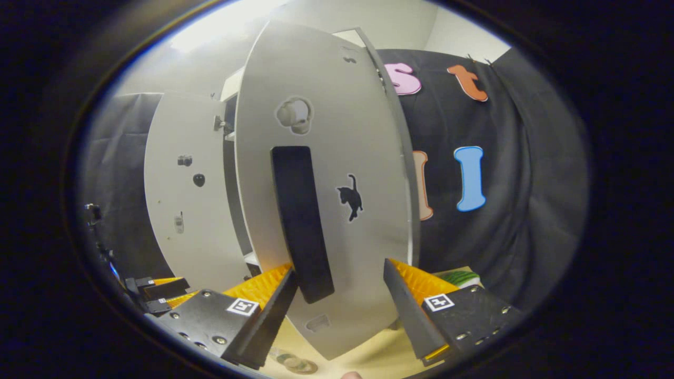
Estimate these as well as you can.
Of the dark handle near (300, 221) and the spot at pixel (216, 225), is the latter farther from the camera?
yes
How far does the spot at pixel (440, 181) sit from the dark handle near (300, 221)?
627 mm
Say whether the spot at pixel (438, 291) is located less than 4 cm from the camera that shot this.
no
